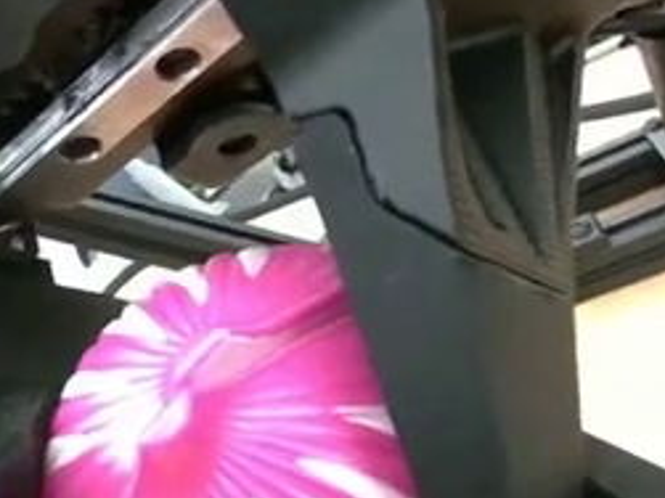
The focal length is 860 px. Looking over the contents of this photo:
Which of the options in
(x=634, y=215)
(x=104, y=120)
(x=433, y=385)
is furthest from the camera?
(x=634, y=215)

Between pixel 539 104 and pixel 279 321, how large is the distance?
3.8 centimetres

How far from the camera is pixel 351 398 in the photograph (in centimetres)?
8.3

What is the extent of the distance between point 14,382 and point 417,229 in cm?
6.3

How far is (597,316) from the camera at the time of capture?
0.352 meters

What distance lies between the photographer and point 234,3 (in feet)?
0.262

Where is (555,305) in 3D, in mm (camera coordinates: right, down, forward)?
(21, 6, 88)

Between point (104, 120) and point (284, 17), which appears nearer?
point (284, 17)

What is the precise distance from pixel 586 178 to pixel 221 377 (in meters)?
0.322

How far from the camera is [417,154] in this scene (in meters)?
0.076

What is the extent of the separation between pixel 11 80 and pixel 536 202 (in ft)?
0.235

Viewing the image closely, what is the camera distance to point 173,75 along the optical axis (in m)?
0.119

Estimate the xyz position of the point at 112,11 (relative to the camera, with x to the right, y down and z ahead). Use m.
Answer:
(-0.029, -0.032, 0.112)

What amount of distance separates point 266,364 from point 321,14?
0.034 meters

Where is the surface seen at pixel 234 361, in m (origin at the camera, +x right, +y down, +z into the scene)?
(-0.010, 0.011, 0.086)

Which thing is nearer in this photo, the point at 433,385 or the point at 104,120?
the point at 433,385

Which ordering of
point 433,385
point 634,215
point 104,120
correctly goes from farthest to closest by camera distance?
point 634,215 → point 104,120 → point 433,385

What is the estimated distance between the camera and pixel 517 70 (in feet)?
0.330

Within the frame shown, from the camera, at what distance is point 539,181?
9.4 centimetres

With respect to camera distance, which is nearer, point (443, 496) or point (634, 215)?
point (443, 496)

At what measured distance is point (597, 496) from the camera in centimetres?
8.1

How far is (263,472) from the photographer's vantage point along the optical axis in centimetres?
8.0
